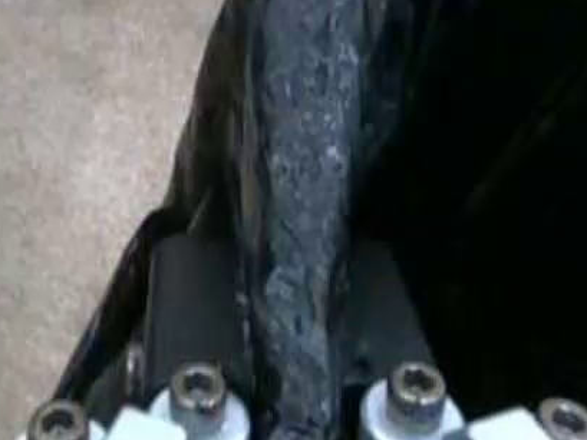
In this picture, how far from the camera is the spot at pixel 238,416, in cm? 9.2 cm
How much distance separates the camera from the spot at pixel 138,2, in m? 0.702 m
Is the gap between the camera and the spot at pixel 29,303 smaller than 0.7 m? yes
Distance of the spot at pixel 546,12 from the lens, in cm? 19.1 cm
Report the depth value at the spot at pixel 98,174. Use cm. 54.4 cm
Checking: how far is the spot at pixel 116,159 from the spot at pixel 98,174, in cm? 2.3 cm
